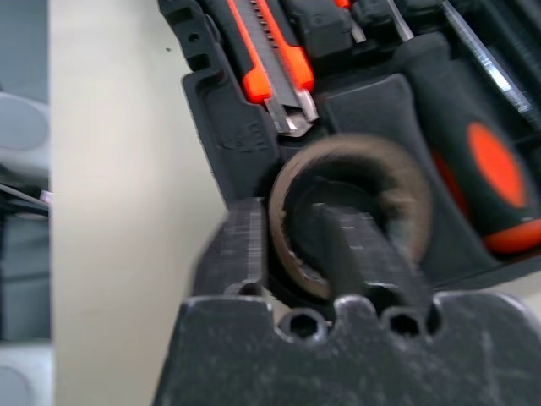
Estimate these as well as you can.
| the spot at pixel column 434, row 102 camera depth | 127 mm |
| range to the spot at pixel column 57, row 41 | 184 mm |
| measured depth of the spot at pixel column 439, row 240 | 110 mm |
| the spot at pixel column 274, row 39 range from camera | 148 mm |
| est. distance the spot at pixel column 439, row 240 to the spot at pixel column 57, row 41 | 214 mm |
| 3D distance between the spot at pixel column 324, row 116 and the spot at pixel column 274, row 39 | 46 mm |
| measured distance the spot at pixel column 113, row 41 to the spot at pixel column 484, row 15 | 181 mm |
